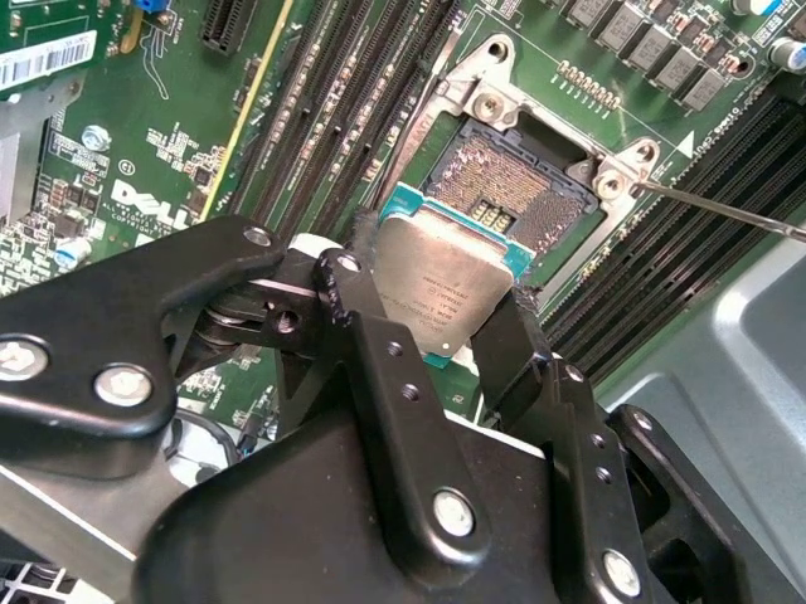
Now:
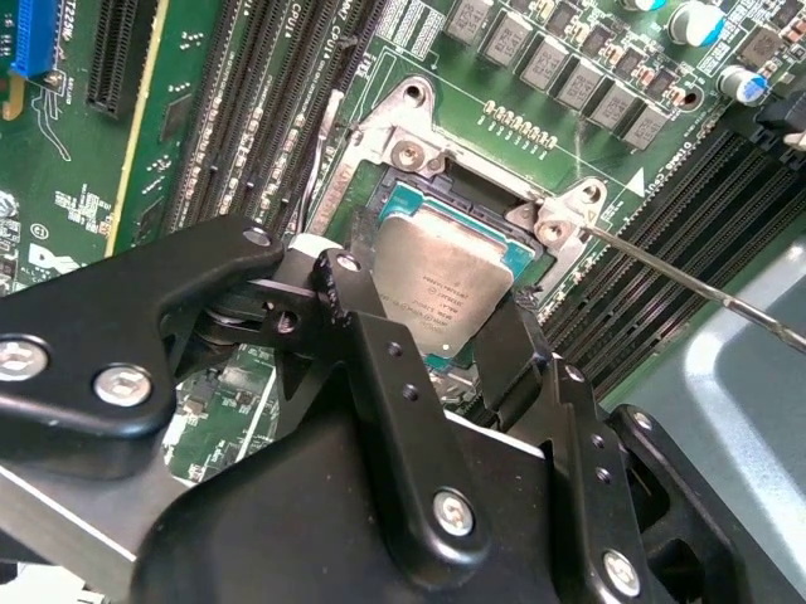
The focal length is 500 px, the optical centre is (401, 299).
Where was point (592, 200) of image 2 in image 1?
[645, 159]
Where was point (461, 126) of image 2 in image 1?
[535, 84]
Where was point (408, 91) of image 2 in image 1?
[492, 48]
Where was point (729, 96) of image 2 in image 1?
[778, 65]
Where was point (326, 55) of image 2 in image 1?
[422, 10]
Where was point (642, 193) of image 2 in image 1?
[691, 154]
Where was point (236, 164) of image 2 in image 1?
[323, 109]
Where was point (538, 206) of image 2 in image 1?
[598, 162]
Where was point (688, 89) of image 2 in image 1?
[741, 58]
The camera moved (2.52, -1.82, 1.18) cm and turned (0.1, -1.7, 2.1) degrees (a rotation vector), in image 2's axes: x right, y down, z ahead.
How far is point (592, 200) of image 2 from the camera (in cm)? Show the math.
Same point in image 1: (645, 159)
Lens distortion: small
Without the rotation = (645, 159) rotated by (-0.1, 1.7, -2.1) degrees = (658, 149)
Disparity in x = 658 - 592 = 66 px
Pixels from centre = 658 - 401 = 257 px
Depth = (focal length * move right - pixels from centre * move ahead) / disparity = (500 * 2.52 - 257 * 1.18) / 66 = (1260 - 303.26) / 66 = 956.74 / 66 = 14.5 cm
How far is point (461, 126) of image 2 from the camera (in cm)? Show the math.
Same point in image 1: (535, 84)
Lens distortion: small
Without the rotation = (535, 84) rotated by (-0.1, 1.7, -2.1) degrees = (543, 78)
Disparity in x = 543 - 461 = 82 px
Pixels from centre = 543 - 401 = 142 px
Depth = (focal length * move right - pixels from centre * move ahead) / disparity = (500 * 2.52 - 142 * 1.18) / 82 = (1260 - 167.56) / 82 = 1092.44 / 82 = 13.3 cm
